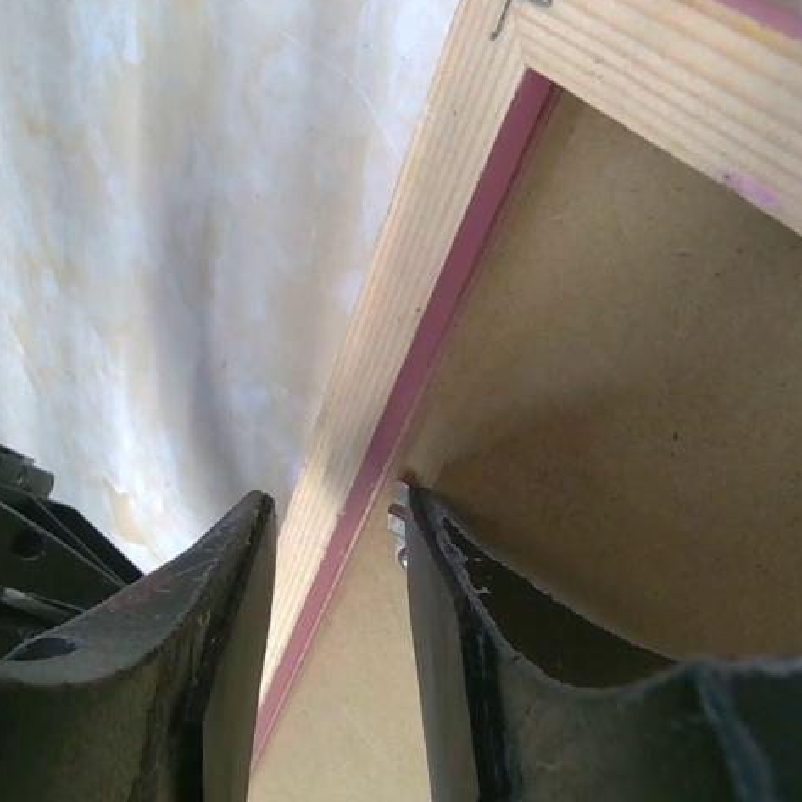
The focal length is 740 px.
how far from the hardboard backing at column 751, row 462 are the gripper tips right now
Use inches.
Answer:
3.0 in
